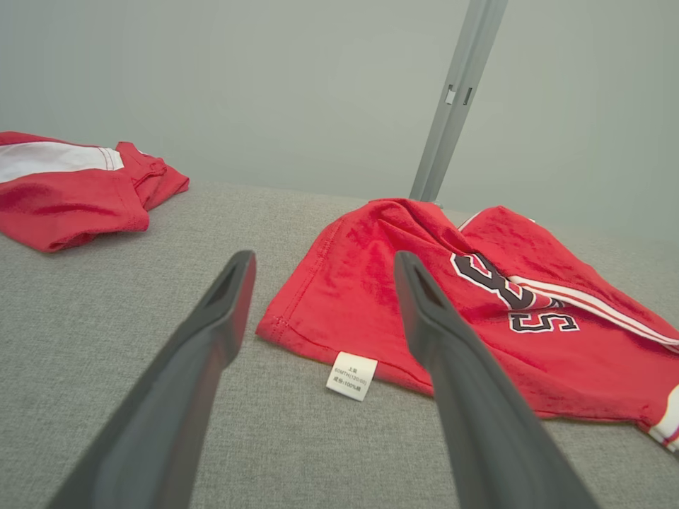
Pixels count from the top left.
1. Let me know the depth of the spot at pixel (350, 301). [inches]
11.2 inches
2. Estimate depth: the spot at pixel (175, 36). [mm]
592 millimetres
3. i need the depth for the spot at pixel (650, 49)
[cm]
71.0 centimetres
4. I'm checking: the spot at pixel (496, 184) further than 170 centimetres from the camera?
no
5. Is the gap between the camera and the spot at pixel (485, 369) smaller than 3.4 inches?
yes
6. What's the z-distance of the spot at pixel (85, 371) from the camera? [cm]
19.9 centimetres
